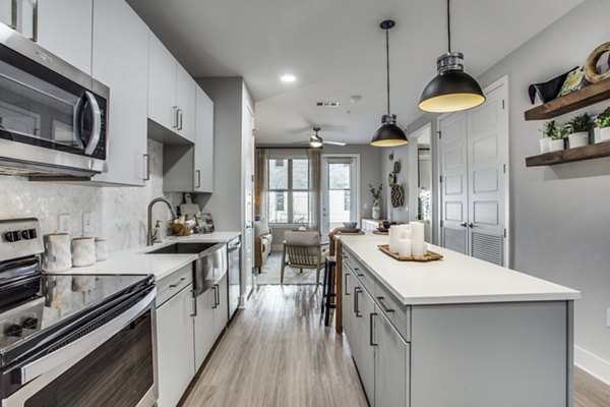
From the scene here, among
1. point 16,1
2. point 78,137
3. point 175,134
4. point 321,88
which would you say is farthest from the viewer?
point 321,88

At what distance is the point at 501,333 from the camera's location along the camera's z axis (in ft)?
3.93

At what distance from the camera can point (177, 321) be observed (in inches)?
71.1

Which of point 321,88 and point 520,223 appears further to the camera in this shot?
point 321,88

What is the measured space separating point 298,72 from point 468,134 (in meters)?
2.19

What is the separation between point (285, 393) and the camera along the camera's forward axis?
2062mm

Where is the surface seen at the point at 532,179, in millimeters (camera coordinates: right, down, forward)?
(2034, -214, 2840)

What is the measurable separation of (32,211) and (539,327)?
228 centimetres

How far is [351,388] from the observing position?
211cm

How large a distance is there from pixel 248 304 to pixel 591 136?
3.53 m

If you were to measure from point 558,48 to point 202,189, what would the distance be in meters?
3.38

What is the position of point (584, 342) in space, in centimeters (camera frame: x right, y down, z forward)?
(208, 103, 236)

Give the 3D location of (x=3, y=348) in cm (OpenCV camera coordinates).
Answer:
(-70, 34, 74)

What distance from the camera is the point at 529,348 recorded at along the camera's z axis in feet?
3.92

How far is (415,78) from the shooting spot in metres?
3.77

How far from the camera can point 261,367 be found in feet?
7.82

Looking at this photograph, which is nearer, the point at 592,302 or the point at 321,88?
the point at 592,302

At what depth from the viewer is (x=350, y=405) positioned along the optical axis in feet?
6.33

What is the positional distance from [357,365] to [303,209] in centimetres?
584

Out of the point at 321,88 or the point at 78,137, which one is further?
the point at 321,88

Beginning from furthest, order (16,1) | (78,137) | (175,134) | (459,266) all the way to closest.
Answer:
(175,134) → (459,266) → (78,137) → (16,1)

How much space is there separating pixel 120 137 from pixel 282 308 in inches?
101

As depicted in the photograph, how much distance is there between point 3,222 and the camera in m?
1.33
